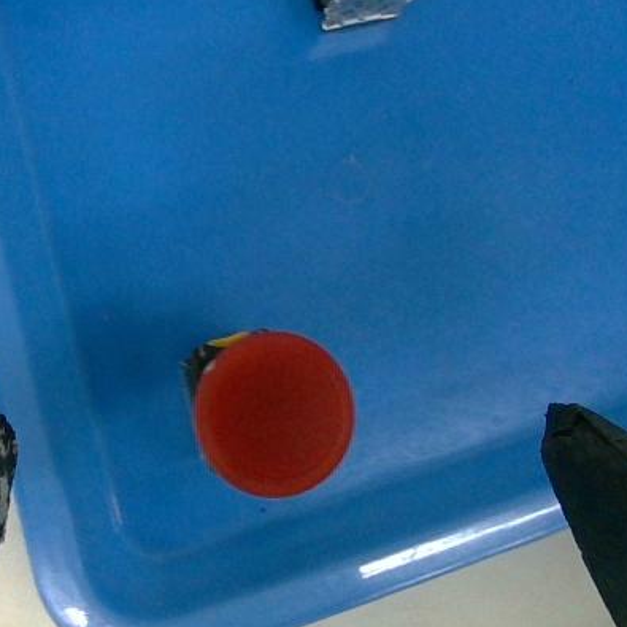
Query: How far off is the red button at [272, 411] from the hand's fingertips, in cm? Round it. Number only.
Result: 5
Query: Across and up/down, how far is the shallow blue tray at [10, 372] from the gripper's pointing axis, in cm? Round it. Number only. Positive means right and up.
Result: (-7, -4)
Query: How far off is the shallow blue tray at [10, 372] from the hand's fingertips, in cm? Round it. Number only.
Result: 11
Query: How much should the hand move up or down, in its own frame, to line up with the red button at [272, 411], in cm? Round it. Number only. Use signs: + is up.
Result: -3
